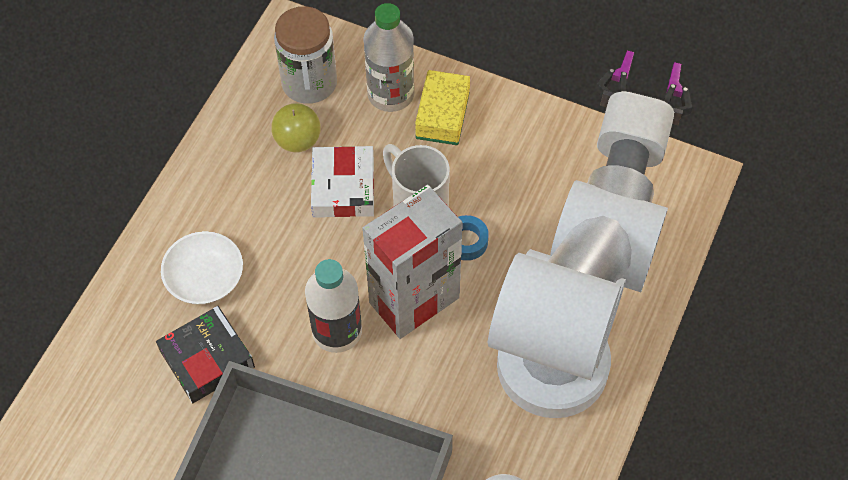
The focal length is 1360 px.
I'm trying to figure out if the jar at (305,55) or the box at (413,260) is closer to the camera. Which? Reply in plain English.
The box sits closer.
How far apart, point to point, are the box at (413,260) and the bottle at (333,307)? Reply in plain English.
Estimated: 0.11 metres.
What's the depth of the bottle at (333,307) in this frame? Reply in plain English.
Maybe 1.49 metres.
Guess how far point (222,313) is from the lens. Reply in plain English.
About 1.57 metres from the camera.
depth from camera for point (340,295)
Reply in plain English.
Maybe 1.48 metres.
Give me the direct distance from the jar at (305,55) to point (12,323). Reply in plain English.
Best guess: 1.13 metres.
